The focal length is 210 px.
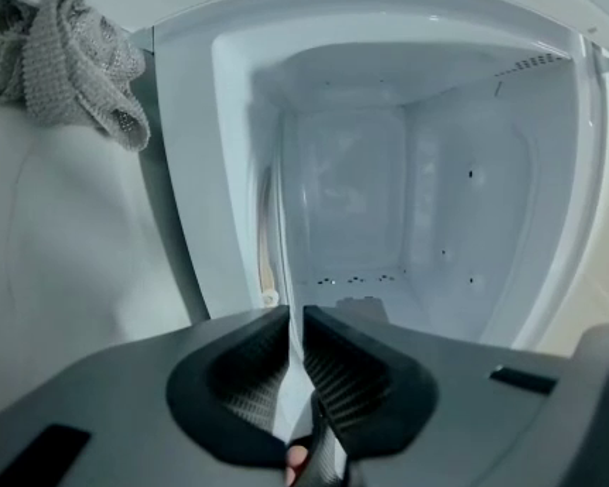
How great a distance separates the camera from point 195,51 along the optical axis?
5.2 centimetres

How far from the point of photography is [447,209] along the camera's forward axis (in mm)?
234

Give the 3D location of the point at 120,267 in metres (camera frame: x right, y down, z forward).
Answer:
(-0.079, 0.014, 0.076)

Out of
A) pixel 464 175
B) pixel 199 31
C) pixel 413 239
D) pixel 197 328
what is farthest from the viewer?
pixel 413 239

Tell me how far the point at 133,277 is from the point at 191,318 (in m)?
0.05

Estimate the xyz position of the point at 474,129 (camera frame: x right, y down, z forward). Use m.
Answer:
(0.163, -0.101, 0.154)

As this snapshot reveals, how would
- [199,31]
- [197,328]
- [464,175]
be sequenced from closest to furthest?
[199,31] < [197,328] < [464,175]

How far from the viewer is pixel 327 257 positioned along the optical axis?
1.209 feet

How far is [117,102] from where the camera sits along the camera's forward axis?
0.153ft

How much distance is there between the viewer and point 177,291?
113 millimetres

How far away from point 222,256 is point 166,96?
7.2 centimetres

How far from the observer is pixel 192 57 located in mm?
53

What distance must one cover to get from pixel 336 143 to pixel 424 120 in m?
0.12

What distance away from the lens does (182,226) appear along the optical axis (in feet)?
0.28

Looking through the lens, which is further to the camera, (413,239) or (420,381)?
(413,239)

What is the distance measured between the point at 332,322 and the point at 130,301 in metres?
0.09

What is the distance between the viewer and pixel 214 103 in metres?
0.06

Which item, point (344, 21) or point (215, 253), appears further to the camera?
point (215, 253)

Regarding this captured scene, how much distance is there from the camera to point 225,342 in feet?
0.23

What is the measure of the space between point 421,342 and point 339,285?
0.933ft

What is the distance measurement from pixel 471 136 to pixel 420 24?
162mm

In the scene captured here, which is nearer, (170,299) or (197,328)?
(197,328)

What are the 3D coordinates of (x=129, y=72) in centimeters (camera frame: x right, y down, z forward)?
(-6.3, -5.9, 4.7)
